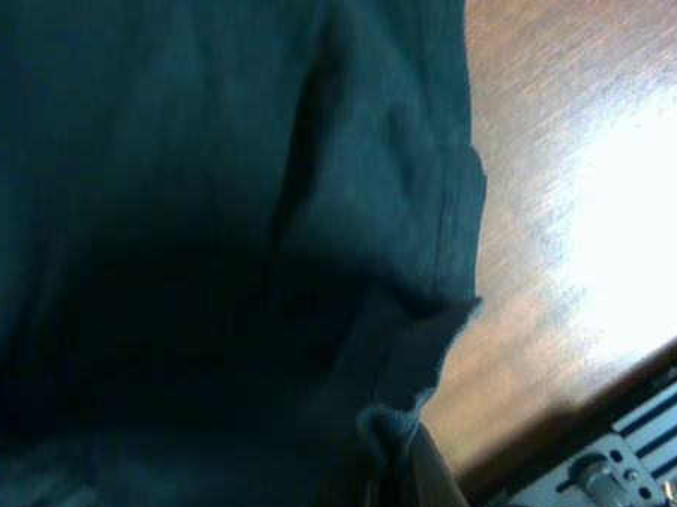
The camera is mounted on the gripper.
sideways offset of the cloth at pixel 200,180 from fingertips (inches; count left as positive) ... 4.1
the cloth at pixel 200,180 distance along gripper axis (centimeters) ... 19.2
